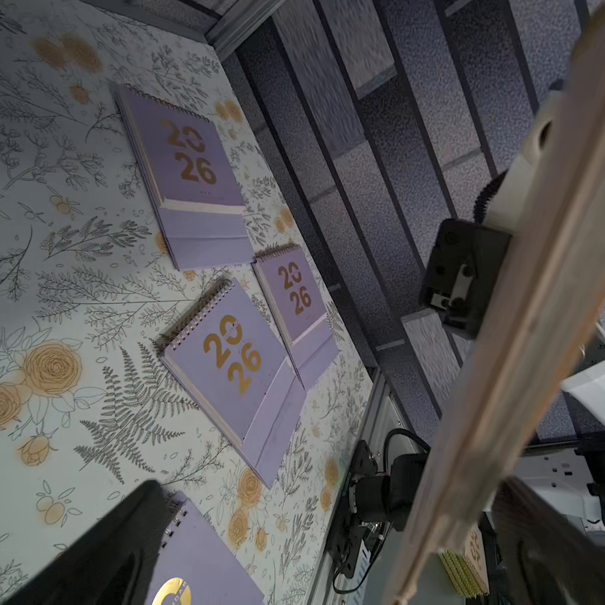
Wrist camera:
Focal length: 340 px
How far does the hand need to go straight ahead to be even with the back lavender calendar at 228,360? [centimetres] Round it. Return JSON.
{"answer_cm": 28}
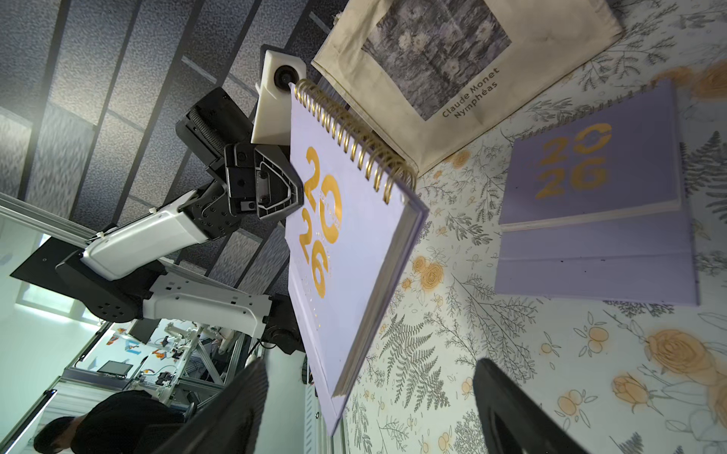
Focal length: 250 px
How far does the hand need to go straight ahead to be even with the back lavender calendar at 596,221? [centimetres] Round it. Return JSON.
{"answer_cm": 17}
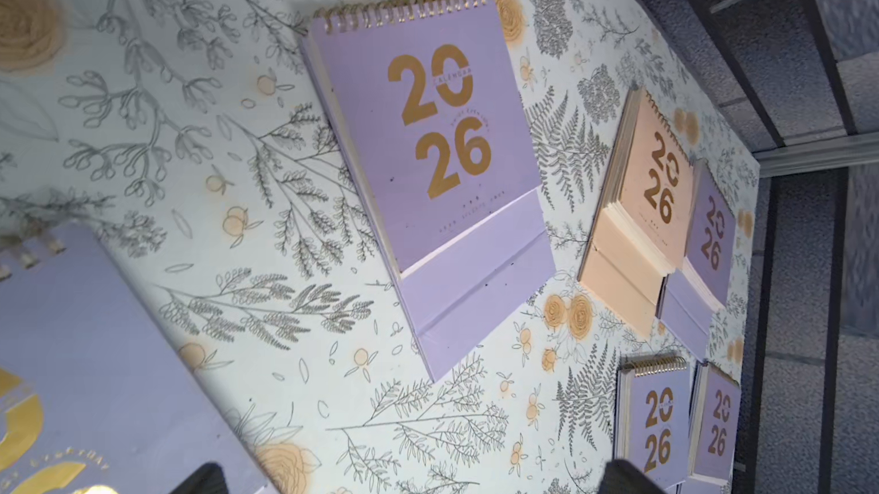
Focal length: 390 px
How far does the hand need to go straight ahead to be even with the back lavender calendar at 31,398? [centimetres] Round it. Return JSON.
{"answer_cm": 5}
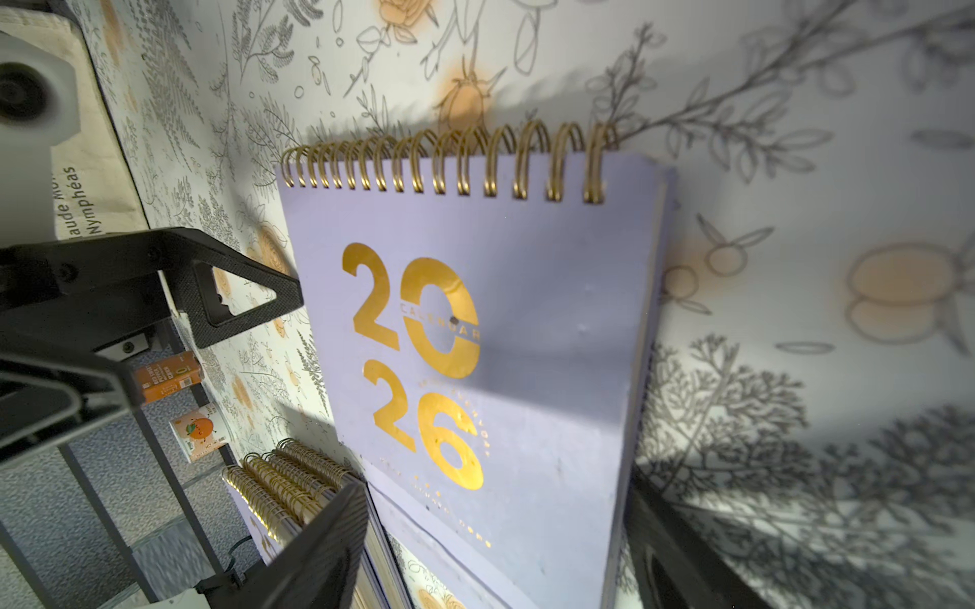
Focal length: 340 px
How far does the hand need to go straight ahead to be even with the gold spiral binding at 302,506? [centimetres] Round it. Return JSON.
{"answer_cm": 8}
